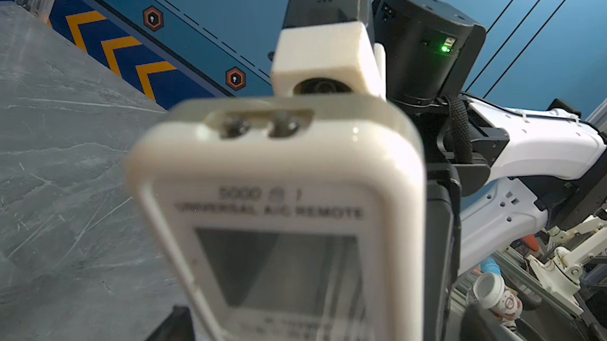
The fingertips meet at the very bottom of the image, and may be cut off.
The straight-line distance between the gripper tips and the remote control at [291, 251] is 0.05 m.
